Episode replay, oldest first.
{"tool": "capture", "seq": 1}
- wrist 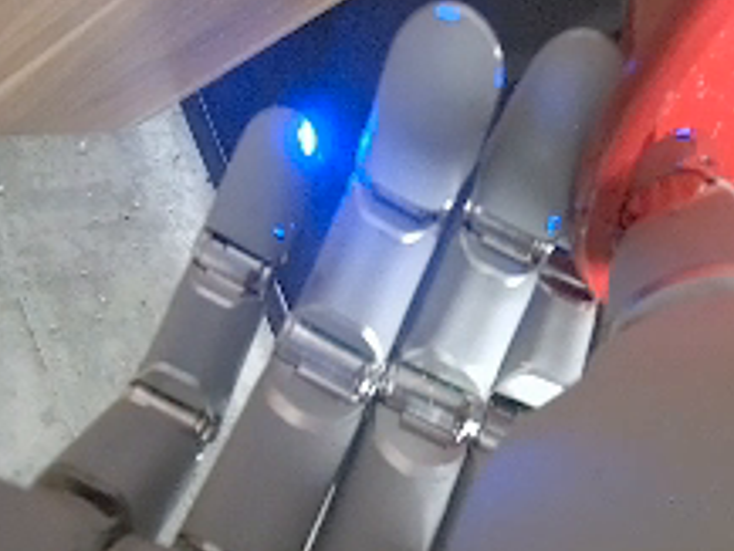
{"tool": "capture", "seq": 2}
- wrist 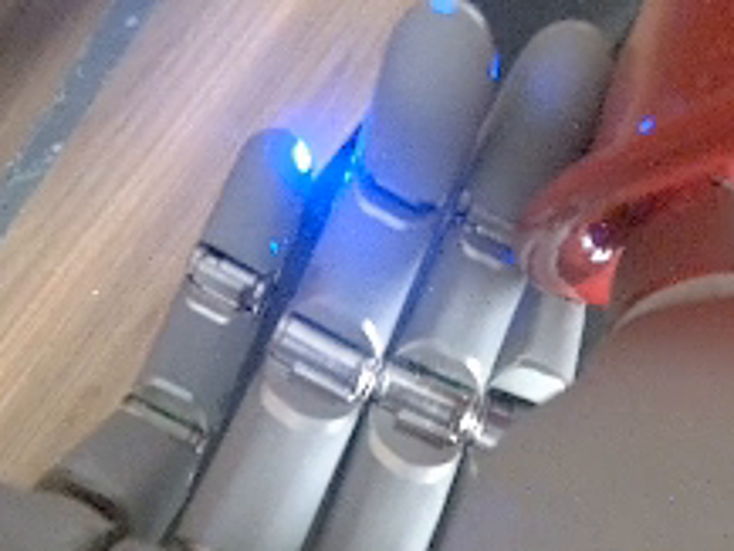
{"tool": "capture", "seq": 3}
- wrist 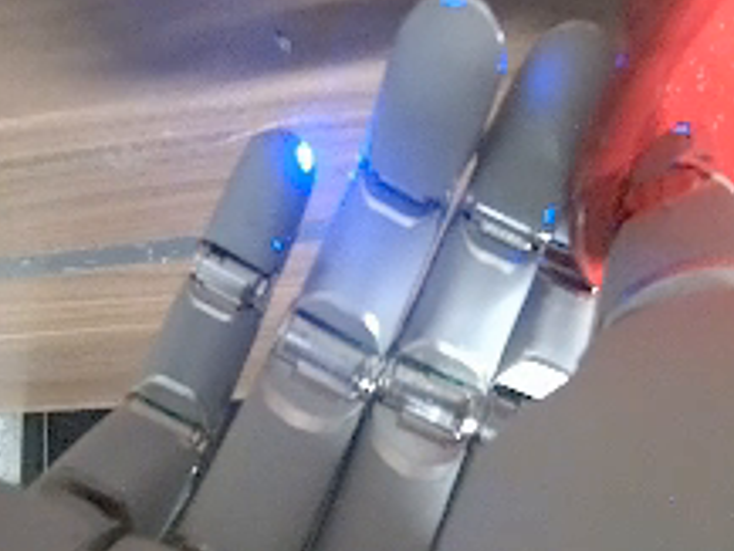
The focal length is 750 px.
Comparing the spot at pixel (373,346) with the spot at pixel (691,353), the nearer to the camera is the spot at pixel (691,353).
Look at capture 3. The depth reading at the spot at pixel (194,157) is 26 cm.
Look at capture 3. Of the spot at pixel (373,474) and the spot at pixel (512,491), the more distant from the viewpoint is the spot at pixel (373,474).
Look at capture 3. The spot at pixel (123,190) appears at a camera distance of 28 cm.
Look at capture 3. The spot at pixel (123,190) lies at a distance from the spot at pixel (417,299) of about 19 cm.
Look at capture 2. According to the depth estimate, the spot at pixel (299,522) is 10 cm from the camera.
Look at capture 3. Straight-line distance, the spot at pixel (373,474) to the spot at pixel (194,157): 17 cm.
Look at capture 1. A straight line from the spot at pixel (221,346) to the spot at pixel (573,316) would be 6 cm long.
